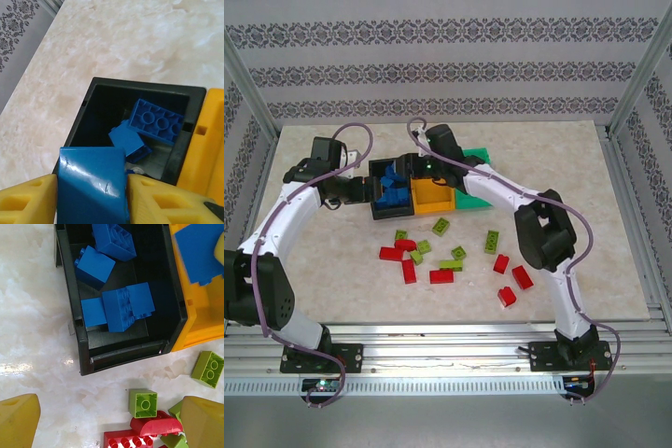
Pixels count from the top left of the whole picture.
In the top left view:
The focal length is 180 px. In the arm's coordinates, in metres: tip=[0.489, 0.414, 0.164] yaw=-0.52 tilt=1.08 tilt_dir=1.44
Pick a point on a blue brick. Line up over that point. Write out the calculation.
Blue brick: pixel (90, 175)
Spot straight below the gripper: (91, 183)
Gap right in the picture: about 0.004 m
Gap up in the picture: about 0.003 m
Picture right, in the arm's axes = (cos(yaw), sin(yaw)) = (cos(-0.52), sin(-0.52)) = (0.868, -0.497)
Picture up, in the arm's axes = (-sin(yaw), cos(yaw)) = (0.497, 0.868)
Move = gap right * picture right + gap up * picture up = 0.004 * (0.868, -0.497) + 0.003 * (0.497, 0.868) = (0.005, 0.001) m
New position = tip + move = (0.489, 0.414) + (0.005, 0.001) = (0.494, 0.415) m
Length of the move = sqrt(0.005^2 + 0.001^2) = 0.005 m
Lined up before moving (within 0.02 m)? 0.005 < 0.02, so yes
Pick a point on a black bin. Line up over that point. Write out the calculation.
Black bin: pixel (79, 116)
Spot straight below the gripper: (91, 183)
Gap right in the picture: about -0.061 m
Gap up in the picture: about 0.085 m
Picture right, in the arm's axes = (cos(yaw), sin(yaw)) = (cos(-0.52), sin(-0.52)) = (0.868, -0.497)
Picture up, in the arm's axes = (-sin(yaw), cos(yaw)) = (0.497, 0.868)
Move = gap right * picture right + gap up * picture up = -0.061 * (0.868, -0.497) + 0.085 * (0.497, 0.868) = (-0.011, 0.104) m
New position = tip + move = (0.489, 0.414) + (-0.011, 0.104) = (0.478, 0.518) m
Length of the move = sqrt((-0.011)^2 + 0.104^2) = 0.105 m
Lined up before moving (within 0.02 m)? 0.105 >= 0.02, so no
